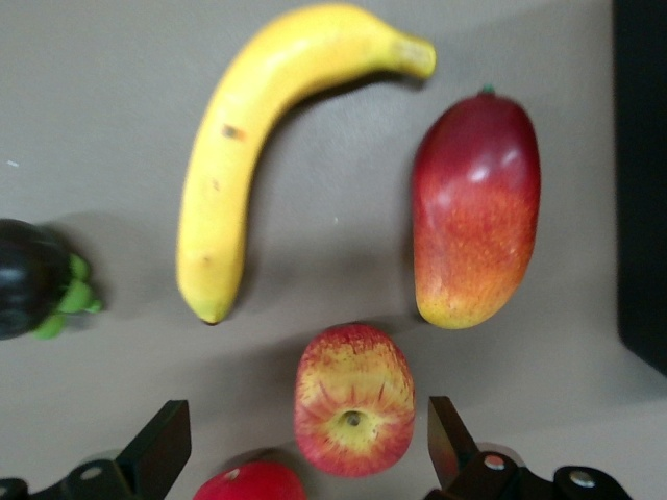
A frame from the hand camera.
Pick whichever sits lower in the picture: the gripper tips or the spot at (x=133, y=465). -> The spot at (x=133, y=465) is lower in the picture.
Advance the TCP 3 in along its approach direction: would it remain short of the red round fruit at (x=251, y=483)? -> No
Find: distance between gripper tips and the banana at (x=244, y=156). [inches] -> About 4.8 in.
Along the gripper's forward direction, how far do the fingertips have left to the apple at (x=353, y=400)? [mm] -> About 28 mm.
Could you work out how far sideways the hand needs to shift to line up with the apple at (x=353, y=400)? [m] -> Approximately 0.018 m right.
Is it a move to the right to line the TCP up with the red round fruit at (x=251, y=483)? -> No
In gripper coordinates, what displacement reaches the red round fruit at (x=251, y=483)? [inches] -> You'd move 1.5 in left, 2.9 in down and 2.3 in forward.
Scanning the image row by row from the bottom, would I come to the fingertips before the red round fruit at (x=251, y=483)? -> No.
